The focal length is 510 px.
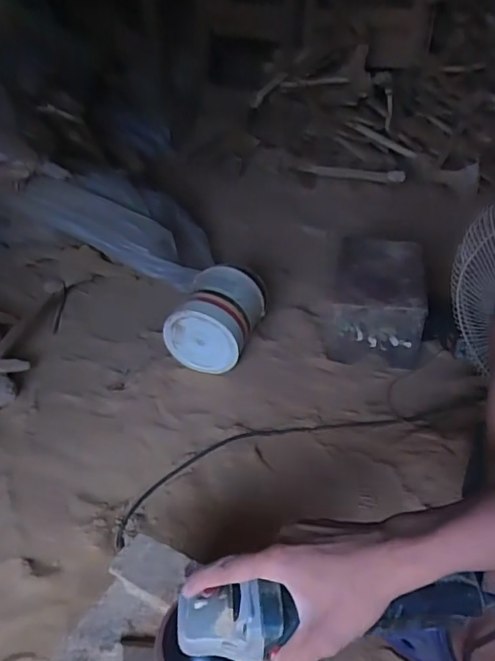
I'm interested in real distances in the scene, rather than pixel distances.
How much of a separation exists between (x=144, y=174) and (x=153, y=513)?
3.580 ft

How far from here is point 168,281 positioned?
4.453ft

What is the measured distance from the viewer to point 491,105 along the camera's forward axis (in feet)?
5.992

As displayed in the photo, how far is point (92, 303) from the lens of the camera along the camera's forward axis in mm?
1362

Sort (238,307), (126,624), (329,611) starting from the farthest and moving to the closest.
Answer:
(238,307) > (126,624) > (329,611)

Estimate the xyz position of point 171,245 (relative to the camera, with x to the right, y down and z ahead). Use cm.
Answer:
(-20.1, -22.6, 135.3)

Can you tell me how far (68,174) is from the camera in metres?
1.266

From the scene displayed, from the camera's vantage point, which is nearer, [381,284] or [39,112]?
[381,284]

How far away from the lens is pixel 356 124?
175.5 centimetres

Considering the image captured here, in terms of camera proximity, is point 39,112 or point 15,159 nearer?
point 15,159

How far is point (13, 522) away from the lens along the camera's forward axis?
2.771 feet

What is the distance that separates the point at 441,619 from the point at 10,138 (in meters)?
1.258

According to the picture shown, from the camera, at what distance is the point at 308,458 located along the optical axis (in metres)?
0.953

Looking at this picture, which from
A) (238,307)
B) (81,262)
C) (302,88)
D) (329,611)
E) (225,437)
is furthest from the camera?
(302,88)

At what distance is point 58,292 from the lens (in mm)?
1307

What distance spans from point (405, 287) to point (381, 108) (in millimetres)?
933

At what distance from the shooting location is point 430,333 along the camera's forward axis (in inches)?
49.98

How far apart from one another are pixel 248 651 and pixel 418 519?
166 mm

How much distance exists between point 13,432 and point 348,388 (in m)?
0.692

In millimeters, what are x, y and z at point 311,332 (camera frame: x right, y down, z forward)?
(162, 6, 1284)

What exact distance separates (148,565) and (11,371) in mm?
670

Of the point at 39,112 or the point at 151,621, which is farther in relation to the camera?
the point at 39,112

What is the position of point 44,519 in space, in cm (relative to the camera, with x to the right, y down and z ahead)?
(-34.0, 31.6, 85.4)
